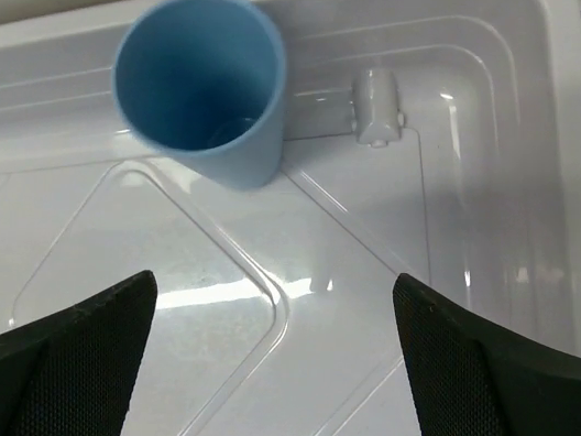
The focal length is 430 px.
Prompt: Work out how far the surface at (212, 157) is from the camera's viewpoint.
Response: Somewhere near 231 millimeters.

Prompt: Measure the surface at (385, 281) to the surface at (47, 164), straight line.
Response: Somewhere around 305 millimeters.

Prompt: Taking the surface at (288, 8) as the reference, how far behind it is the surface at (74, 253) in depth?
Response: Depth difference is 135 millimeters.

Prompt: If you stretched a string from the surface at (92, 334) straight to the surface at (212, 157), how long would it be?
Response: Somewhere around 143 millimeters.

